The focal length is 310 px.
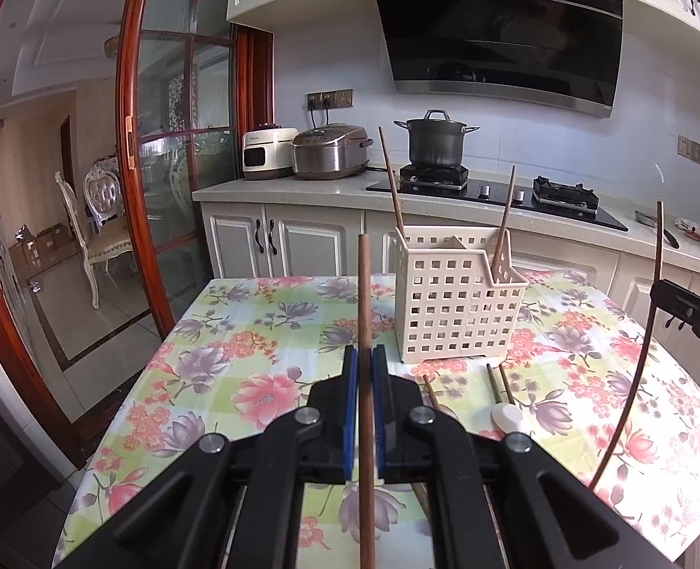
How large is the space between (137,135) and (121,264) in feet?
7.611

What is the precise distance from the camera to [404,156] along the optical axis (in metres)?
1.308

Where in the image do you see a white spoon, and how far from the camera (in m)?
[508, 417], 0.255 m

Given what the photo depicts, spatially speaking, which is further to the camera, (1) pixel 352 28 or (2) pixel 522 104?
(1) pixel 352 28

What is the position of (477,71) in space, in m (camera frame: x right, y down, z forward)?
(0.471, -0.806, 0.894)

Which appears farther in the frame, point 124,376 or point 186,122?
point 124,376

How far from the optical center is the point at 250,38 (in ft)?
4.081

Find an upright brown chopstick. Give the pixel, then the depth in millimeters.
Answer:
(365, 300), 161 millimeters

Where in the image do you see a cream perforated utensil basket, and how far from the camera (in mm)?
(460, 300), 323 mm

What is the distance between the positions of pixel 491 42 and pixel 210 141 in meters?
1.365

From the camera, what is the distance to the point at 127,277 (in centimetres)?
242.7

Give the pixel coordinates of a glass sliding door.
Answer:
[176,150]

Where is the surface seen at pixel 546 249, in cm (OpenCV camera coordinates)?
(50.7, -9.1, 68.5)

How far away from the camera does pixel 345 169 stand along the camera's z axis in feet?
3.747

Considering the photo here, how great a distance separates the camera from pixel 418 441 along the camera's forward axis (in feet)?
0.227

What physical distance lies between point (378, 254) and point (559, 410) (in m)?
0.713

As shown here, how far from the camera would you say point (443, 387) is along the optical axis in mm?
326

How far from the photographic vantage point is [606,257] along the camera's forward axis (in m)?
0.606

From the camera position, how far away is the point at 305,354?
0.389 meters

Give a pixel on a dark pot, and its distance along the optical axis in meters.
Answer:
[436,142], 0.897 meters

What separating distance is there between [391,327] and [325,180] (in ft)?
2.728

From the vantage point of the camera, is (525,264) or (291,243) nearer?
(525,264)

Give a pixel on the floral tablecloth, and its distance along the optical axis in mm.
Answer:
(246, 351), 394 mm
